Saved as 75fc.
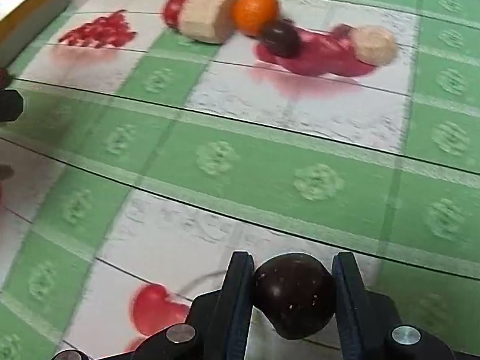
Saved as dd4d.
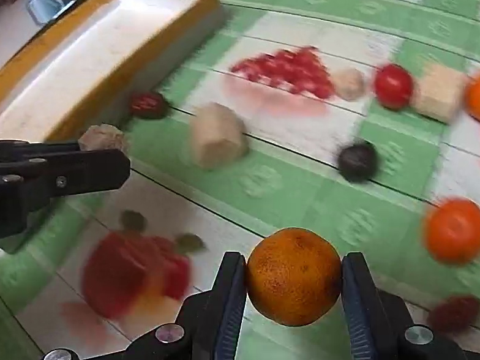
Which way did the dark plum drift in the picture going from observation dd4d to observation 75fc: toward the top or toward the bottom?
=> toward the bottom
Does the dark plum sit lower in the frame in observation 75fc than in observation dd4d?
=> yes
